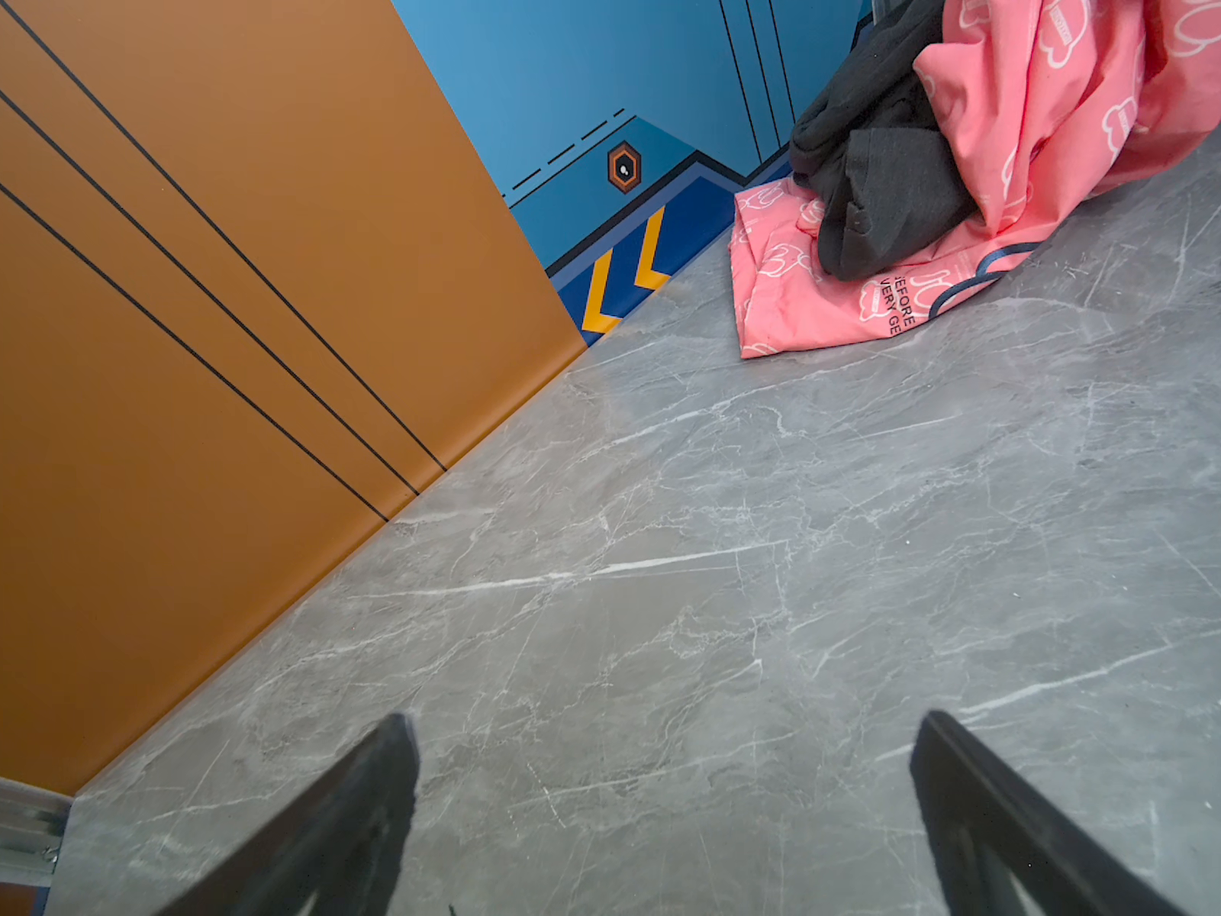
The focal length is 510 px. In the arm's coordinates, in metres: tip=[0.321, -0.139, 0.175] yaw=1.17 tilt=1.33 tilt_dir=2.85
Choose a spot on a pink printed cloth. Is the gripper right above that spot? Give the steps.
Pink printed cloth: at (1080, 93)
Going straight down, the gripper lands at: (829, 906)
Error right in the picture ≈ 0.243 m
Error up in the picture ≈ 0.315 m
Picture right, in the arm's axes = (cos(yaw), sin(yaw)) = (cos(1.17), sin(1.17)) = (0.390, 0.921)
Picture up, in the arm's axes = (-sin(yaw), cos(yaw)) = (-0.921, 0.390)
Move = error right * picture right + error up * picture up = 0.243 * (0.390, 0.921) + 0.315 * (-0.921, 0.390) = (-0.195, 0.347) m
Target = tip + move = (0.321, -0.139) + (-0.195, 0.347) = (0.126, 0.208) m
Length of the move = sqrt((-0.195)^2 + 0.347^2) = 0.398 m
Lined up (within 0.02 m)? 0.398 >= 0.02, so no
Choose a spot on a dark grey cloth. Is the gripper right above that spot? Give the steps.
Dark grey cloth: at (867, 144)
Going straight down, the gripper lands at: (829, 906)
Error right in the picture ≈ 0.135 m
Error up in the picture ≈ 0.363 m
Picture right, in the arm's axes = (cos(yaw), sin(yaw)) = (cos(1.17), sin(1.17)) = (0.390, 0.921)
Picture up, in the arm's axes = (-sin(yaw), cos(yaw)) = (-0.921, 0.390)
Move = error right * picture right + error up * picture up = 0.135 * (0.390, 0.921) + 0.363 * (-0.921, 0.390) = (-0.282, 0.266) m
Target = tip + move = (0.321, -0.139) + (-0.282, 0.266) = (0.039, 0.127) m
Length of the move = sqrt((-0.282)^2 + 0.266^2) = 0.388 m
Lined up (within 0.02 m)? 0.388 >= 0.02, so no
